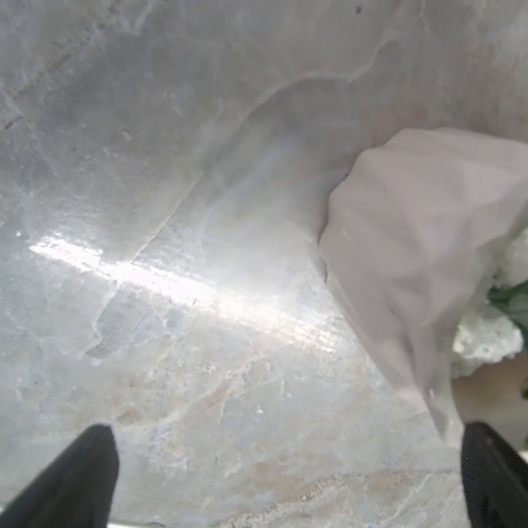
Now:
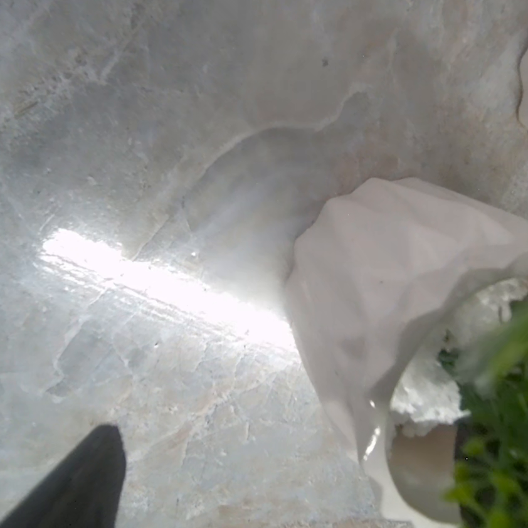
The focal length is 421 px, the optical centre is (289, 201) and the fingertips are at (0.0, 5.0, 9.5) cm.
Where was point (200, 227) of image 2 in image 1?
[235, 182]
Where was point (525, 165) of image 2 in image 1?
out of view
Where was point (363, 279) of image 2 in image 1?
[417, 216]
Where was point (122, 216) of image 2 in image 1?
[158, 173]
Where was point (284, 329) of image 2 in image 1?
[319, 284]
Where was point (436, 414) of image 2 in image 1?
[485, 351]
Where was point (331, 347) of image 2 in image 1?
[385, 286]
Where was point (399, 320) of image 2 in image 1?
[464, 249]
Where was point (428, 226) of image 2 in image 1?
[477, 162]
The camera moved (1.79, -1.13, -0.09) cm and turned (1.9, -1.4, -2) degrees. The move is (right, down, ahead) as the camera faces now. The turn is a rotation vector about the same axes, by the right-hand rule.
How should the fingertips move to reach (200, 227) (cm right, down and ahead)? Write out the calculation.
In image 1: (235, 182)
Lens distortion: small
Without the rotation = (235, 182) rotated by (-1.9, 1.4, 2) degrees = (246, 194)
Parallax in x = 246 − 200 = 46 px
Pixels from centre = 246 − 289 = -43 px
Depth = (focal length × move right − pixels from centre × move ahead) ÷ parallax = (421 × 1.79 − (-43) × (-0.09)) ÷ 46 = (753.59 − 3.87) ÷ 46 = 749.72 ÷ 46 = 16.3 cm
Right of the camera = (x − centre x) × depth ÷ focal length = (200 − 289) × 16.3 ÷ 421 = -3.4 cm
Down from the camera = (y − centre y) × depth ÷ focal length = (227 − 201) × 16.3 ÷ 421 = 1.0 cm
From the fingertips = (right, down, depth) − fingertips = (-3.4, 1.0, 16.3) − (0.0, 5.0, 9.5) = (-3.4, -4.0, 6.8) cm
Would closing now pinch that exact spot? no
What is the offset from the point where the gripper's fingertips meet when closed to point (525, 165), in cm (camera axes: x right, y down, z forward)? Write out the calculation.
In image 1: out of view, so can't triangulate
Estimated depth ≈ 18.9 cm
Right of the camera = (x − centre x) × depth ÷ focal length = (525 − 289) × 18.9 ÷ 421 = 10.6 cm
Down from the camera = (y − centre y) × depth ÷ focal length = (165 − 201) × 18.9 ÷ 421 = -1.6 cm
From the fingertips = (right, down, depth) − fingertips = (10.6, -1.6, 18.9) − (0.0, 5.0, 9.5) = (10.6, -6.6, 9.4) cm
Would closing now pinch that exact spot? no
